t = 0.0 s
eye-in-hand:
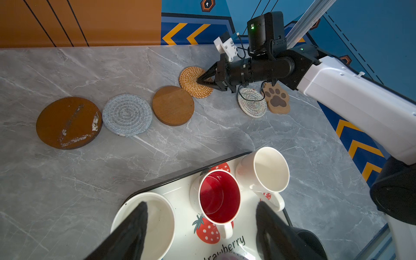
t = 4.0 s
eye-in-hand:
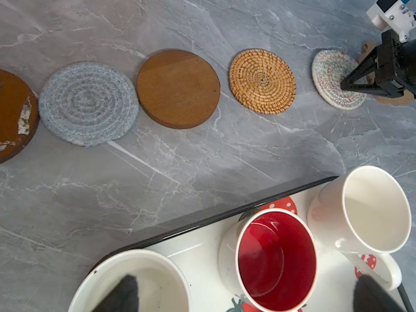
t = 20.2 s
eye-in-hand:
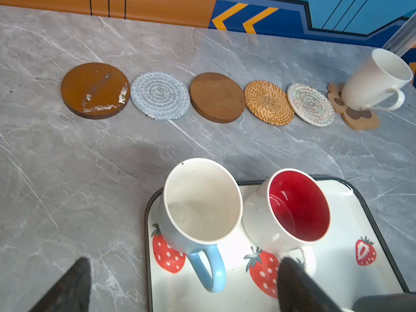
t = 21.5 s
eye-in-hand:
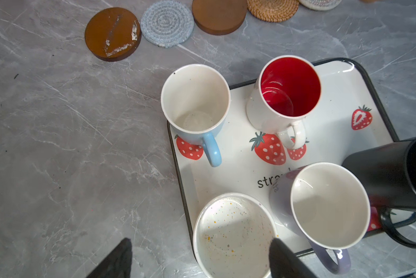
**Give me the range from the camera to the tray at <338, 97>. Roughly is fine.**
0.31 meters

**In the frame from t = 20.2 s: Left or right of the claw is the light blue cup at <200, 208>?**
right

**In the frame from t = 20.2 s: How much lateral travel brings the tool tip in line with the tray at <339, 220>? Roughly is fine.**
right: 0.25 meters

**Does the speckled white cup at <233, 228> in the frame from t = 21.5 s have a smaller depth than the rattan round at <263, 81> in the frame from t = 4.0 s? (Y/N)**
Y

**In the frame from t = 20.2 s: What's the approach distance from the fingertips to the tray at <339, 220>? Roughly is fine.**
0.23 meters

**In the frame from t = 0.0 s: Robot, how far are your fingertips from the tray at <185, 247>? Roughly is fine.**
0.26 meters

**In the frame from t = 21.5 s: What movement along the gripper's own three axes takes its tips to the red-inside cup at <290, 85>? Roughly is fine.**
right: 0.14 meters, up: 0.04 meters, forward: 0.23 meters

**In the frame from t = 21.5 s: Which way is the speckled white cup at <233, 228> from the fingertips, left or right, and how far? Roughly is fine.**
right: 0.05 meters

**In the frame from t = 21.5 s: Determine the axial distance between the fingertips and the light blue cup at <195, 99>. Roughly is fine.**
0.22 meters

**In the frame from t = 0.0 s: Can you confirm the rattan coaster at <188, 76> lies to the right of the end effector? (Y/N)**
N

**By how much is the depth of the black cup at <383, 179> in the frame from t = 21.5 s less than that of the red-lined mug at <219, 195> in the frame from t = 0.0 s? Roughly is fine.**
0.11 meters

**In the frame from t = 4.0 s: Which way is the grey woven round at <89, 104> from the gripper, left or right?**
left

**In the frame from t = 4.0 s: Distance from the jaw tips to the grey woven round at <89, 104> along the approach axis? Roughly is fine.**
0.26 meters

